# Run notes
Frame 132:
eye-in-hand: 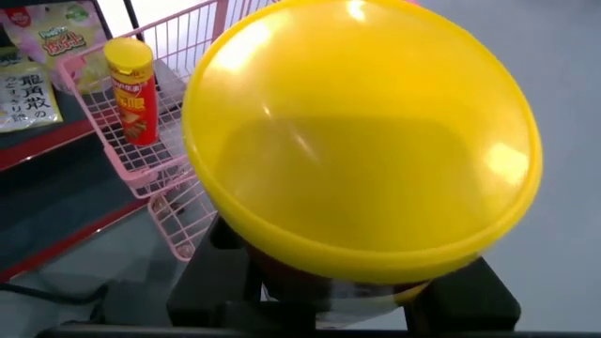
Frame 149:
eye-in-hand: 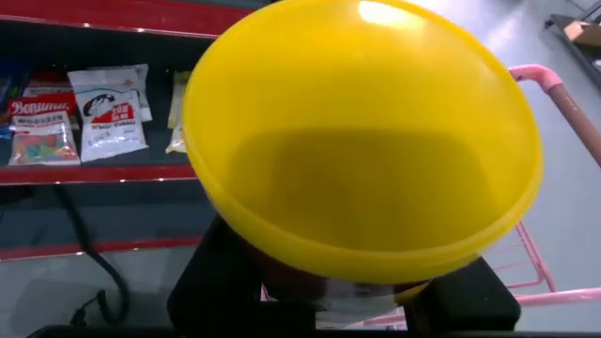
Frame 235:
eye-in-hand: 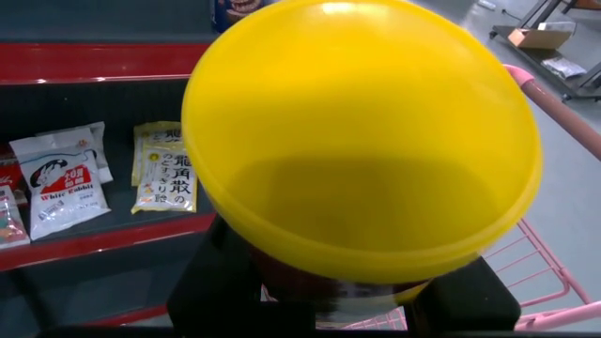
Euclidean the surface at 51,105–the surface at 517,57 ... 3.190 m
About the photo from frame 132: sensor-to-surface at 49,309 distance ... 0.984 m
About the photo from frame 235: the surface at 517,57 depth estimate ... 2.590 m
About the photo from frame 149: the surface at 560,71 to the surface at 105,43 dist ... 3.056 m
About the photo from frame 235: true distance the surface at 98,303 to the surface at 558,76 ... 3.194 m
